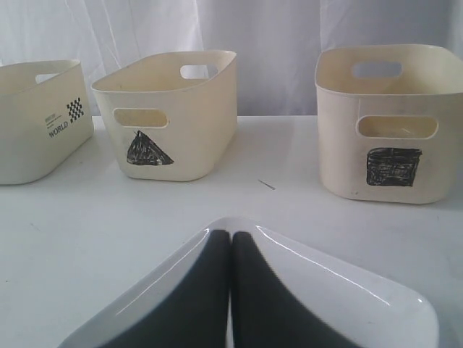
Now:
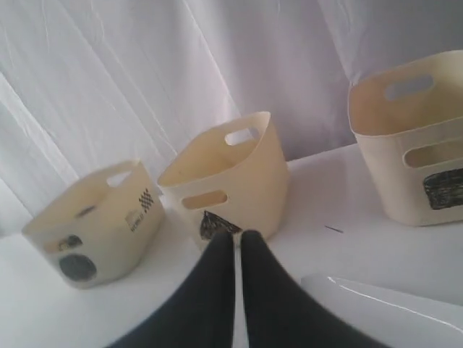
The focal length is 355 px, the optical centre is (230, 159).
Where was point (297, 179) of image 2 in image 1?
[243, 133]
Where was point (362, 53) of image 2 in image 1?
[343, 23]
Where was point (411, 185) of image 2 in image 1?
[355, 154]
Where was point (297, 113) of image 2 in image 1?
[262, 68]
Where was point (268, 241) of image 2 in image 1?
[198, 181]
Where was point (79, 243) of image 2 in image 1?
out of view
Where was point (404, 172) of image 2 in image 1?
[353, 139]
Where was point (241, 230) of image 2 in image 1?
[172, 163]
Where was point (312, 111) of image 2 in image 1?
[277, 70]
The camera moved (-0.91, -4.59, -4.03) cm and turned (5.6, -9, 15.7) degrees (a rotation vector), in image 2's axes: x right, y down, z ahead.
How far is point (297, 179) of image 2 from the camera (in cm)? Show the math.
In image 1: (243, 133)
Lens distortion: small
Corrected for the turn = (243, 133) rotated by (-5.6, 9, -15.7) degrees = (296, 157)
Parallax in y = 157 - 179 = -22 px
Pixels from centre = 157 - 159 = -2 px
Depth = (focal length * move down - pixels from centre * move ahead) / parallax = (355 * (-4.59) - (-2) * (-4.03)) / (-22) = (-1629.45 - 8.06) / (-22) = -1637.51 / (-22) = 74.4 cm
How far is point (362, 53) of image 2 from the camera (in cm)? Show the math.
In image 1: (343, 23)
Lens distortion: small
Corrected for the turn = (343, 23) rotated by (-5.6, 9, -15.7) degrees = (364, 22)
Parallax in y = 22 - 53 = -31 px
Pixels from centre = 22 - 159 = -137 px
Depth = (focal length * move down - pixels from centre * move ahead) / parallax = (355 * (-4.59) - (-137) * (-4.03)) / (-31) = (-1629.45 - 552.11) / (-31) = -2181.56 / (-31) = 70.4 cm
